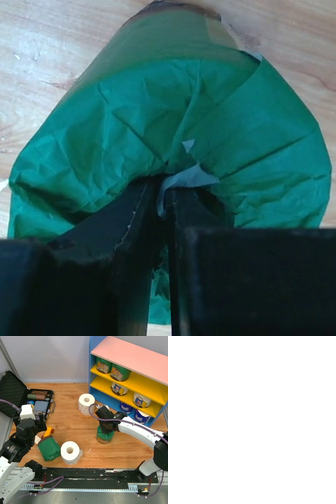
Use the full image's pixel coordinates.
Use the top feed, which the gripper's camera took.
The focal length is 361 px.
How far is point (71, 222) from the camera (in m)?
0.111
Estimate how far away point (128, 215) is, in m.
0.093
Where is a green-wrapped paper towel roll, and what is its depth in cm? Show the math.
Pixel: (176, 110)
Edge pixels: (43, 122), (309, 110)
Size in the image = √((309 - 43)² + (122 - 110)²) = 266 px
Physical size ≈ 8.1 cm
Depth = focal length · physical size / size in the image = 361 · 8.1 / 266 = 11.0 cm
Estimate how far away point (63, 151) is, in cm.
10.7
